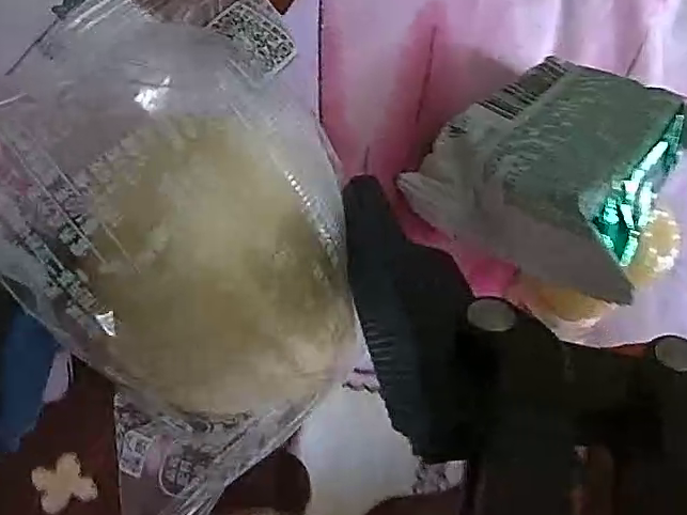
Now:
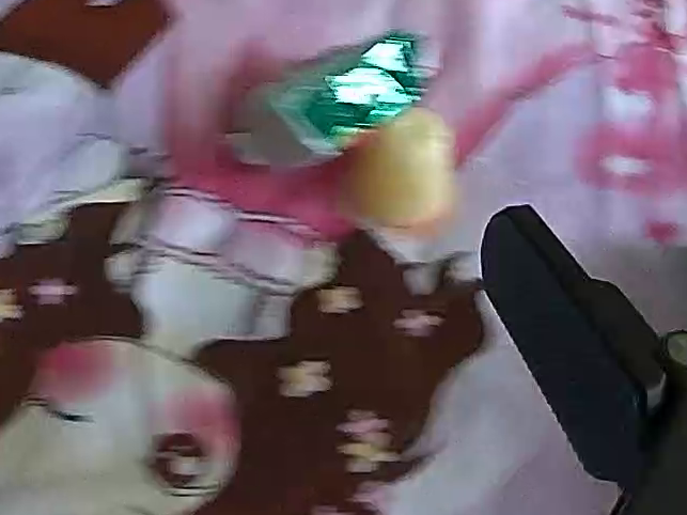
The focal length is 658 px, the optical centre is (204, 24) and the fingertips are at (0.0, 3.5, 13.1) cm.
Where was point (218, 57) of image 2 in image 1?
[390, 33]
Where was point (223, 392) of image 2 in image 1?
out of view
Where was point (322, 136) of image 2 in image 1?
[616, 255]
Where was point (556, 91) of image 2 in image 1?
out of view
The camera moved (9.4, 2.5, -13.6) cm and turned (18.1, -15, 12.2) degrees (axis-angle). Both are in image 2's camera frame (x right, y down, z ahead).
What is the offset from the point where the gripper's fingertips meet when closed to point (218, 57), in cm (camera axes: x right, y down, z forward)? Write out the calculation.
Same point in image 1: (390, 33)
Lens distortion: small
Corrected for the turn = (390, 33) rotated by (-18.1, 15, -12.2) degrees = (633, 195)
Shift in x = 633 - 218 = 415 px
Pixels from centre = 633 - 204 = 429 px
Depth = (focal length · move right - pixels from centre · move ahead) / shift = (658 · 9.4 - 429 · (-13.6)) / 415 = (6185.2 - (-5834.4)) / 415 = 12019.6 / 415 = 29.0 cm
Right of the camera = (x - centre x) · depth / focal length = (218 - 204) · 29.0 / 658 = 0.6 cm
Down from the camera = (y - centre y) · depth / focal length = (57 - 24) · 29.0 / 658 = 1.5 cm
From the fingertips = (right, down, depth) - fingertips = (0.6, 1.5, 29.0) - (0.0, 3.5, 13.1) = (0.6, -2.0, 15.9) cm
Between the fingers? no
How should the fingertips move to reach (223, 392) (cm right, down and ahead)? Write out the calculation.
Same point in image 1: out of view, so can't triangulate
Estimated depth ≈ 18.8 cm
Right of the camera ≈ 0.6 cm
Down from the camera ≈ 11.8 cm
From the fingertips = (right, down, depth) - fingertips = (0.6, 11.8, 18.8) - (0.0, 3.5, 13.1) = (0.6, 8.3, 5.7) cm
Between the fingers? no
